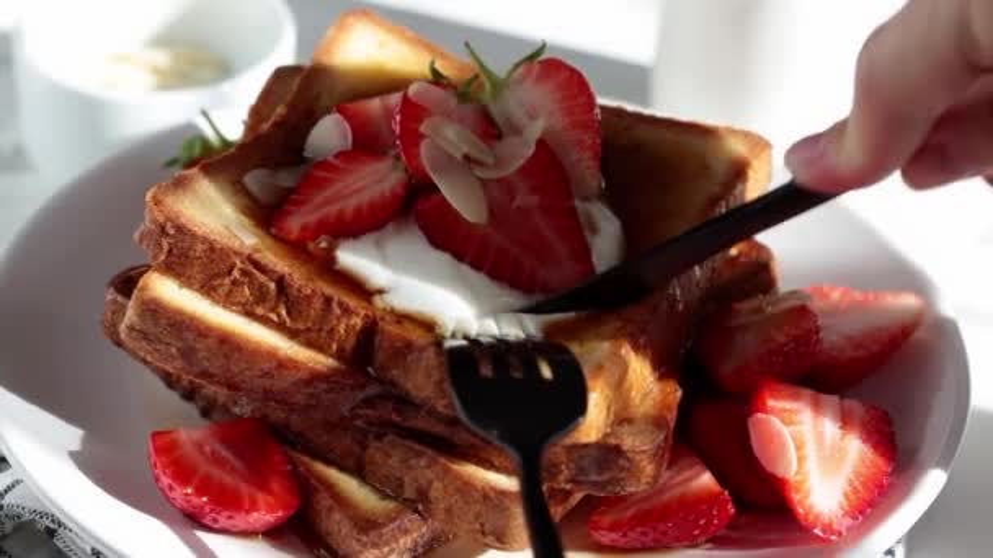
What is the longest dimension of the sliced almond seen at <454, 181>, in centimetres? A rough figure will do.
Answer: 2
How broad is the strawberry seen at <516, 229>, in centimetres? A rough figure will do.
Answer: 3
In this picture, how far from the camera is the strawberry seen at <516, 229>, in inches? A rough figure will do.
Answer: 20
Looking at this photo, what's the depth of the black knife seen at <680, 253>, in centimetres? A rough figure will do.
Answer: 49
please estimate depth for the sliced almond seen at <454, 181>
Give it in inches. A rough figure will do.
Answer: 20
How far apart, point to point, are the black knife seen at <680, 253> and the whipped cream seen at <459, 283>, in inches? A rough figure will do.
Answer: 2
